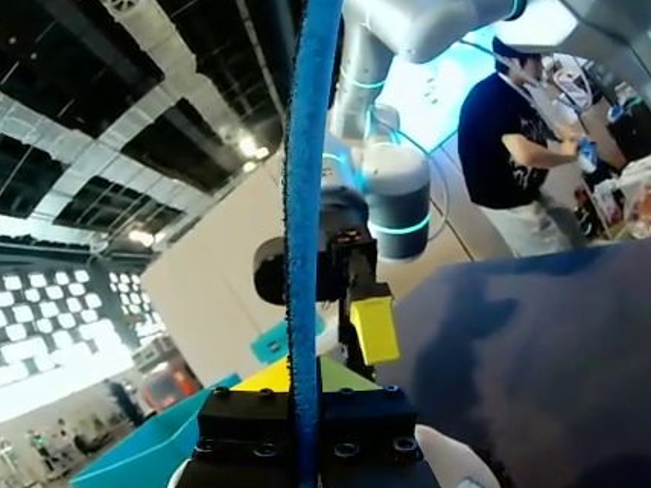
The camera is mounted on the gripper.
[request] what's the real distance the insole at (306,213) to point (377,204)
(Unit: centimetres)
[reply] That's roughly 36.8 centimetres.
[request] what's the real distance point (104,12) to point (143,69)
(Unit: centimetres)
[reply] That's roughly 129.9 centimetres.
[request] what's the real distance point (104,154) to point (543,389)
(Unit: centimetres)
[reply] That's roughly 627.5 centimetres.
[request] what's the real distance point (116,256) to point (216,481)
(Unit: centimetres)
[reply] That's roughly 872.8 centimetres.
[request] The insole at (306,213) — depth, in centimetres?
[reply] Roughly 6.5 centimetres.
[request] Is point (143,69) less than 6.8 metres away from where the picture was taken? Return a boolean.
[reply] True
